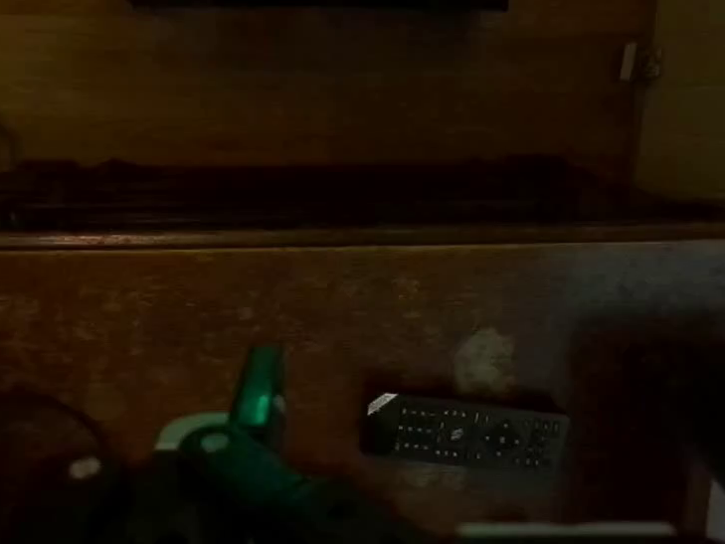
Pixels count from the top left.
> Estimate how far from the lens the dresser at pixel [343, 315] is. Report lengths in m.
0.564m
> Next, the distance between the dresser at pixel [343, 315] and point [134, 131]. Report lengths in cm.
81.8cm
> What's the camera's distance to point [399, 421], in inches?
22.2in
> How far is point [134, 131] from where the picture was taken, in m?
1.238m
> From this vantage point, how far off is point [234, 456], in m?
0.111m
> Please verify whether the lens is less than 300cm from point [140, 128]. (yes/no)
Yes
